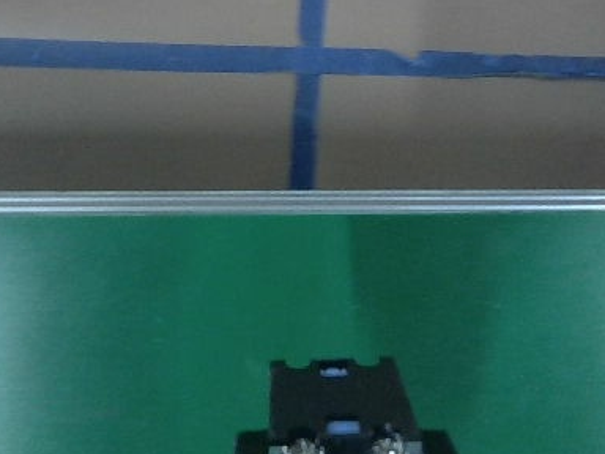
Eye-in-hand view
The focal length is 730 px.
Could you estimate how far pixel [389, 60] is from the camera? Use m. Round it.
roughly 0.29 meters
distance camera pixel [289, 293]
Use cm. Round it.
roughly 23 centimeters
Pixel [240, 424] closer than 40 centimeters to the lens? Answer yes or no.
yes
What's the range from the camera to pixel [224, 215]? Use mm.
roughly 221 millimeters
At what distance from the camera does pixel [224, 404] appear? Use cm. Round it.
roughly 23 centimeters
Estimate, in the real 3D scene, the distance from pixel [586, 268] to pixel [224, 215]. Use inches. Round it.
roughly 5 inches
